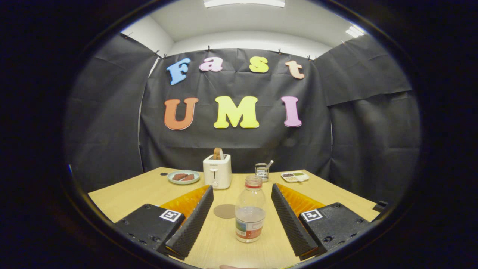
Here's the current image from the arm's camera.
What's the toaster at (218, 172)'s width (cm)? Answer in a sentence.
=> From the image, the width of the toaster at (218, 172) is estimated at 13.0 cm.
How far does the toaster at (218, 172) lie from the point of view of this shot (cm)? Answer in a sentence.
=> The z-distance from the camera to the toaster at (218, 172) is 52.4 cm.
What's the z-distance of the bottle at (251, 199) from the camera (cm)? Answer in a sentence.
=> The distance from the camera to the bottle at (251, 199) is 18.5 cm.
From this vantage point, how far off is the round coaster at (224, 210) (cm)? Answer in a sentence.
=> Seen from the camera, the round coaster at (224, 210) lies at a depth of 36.8 cm.
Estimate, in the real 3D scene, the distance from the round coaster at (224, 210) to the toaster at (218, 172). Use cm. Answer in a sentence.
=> The straight-line distance between the round coaster at (224, 210) and the toaster at (218, 172) is 20.4 cm.
